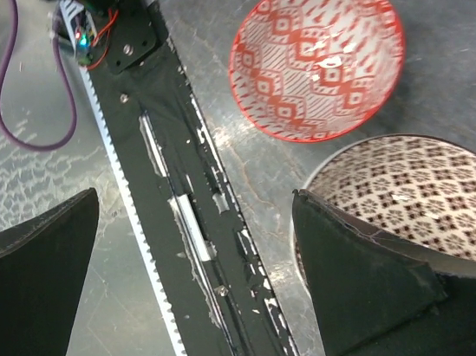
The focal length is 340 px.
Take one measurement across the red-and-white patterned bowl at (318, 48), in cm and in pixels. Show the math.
True size ≈ 11.6 cm
Edges: (260, 1), (372, 114)
Apparent size = sqrt((372 - 260)^2 + (114 - 1)^2) = 159 px
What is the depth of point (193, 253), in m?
0.340
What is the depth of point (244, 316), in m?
0.317
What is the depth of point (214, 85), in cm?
33.3
